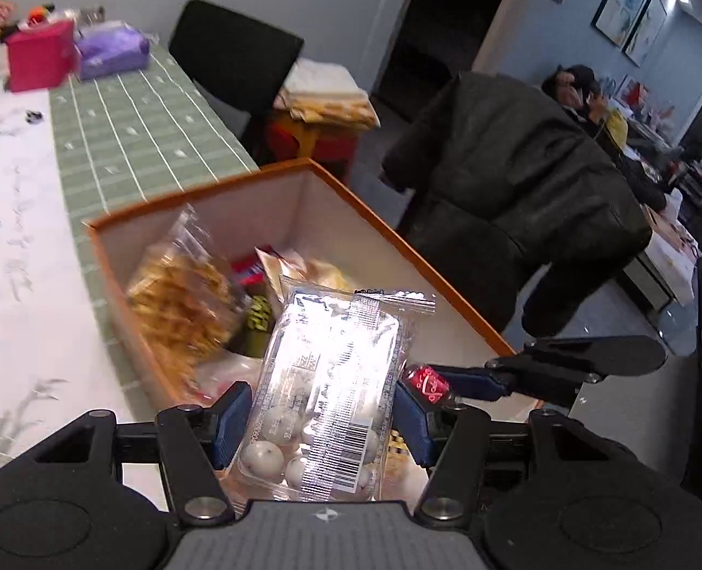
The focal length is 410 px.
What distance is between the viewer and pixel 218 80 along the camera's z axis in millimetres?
711

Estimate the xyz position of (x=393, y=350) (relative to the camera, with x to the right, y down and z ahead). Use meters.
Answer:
(0.016, 0.025, 0.154)

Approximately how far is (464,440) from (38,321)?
371 mm

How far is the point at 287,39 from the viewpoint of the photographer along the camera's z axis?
2.021 ft

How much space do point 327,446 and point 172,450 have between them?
0.212ft

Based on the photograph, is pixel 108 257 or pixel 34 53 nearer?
pixel 108 257

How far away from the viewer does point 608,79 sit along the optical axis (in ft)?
8.783

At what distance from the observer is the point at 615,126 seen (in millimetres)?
2418

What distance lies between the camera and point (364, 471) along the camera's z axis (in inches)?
4.99

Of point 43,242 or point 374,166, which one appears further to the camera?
point 374,166

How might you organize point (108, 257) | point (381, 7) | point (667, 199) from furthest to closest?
point (667, 199), point (381, 7), point (108, 257)

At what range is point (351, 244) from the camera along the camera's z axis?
369mm

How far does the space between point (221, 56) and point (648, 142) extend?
3809 mm

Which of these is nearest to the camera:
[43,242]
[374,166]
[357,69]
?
[43,242]

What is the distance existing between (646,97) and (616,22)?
3.907 ft

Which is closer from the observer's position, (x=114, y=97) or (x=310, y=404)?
(x=310, y=404)

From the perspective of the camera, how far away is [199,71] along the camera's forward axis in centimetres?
72.5

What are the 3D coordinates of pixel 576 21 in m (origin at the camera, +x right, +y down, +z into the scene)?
(1.498, -1.708, 1.913)

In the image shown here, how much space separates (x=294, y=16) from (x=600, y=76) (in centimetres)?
287.1

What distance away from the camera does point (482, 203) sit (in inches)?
25.65

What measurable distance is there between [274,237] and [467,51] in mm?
3037

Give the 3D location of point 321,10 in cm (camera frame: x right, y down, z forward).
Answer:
(-8.1, -89.7, 109.5)

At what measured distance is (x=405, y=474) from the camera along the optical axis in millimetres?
293
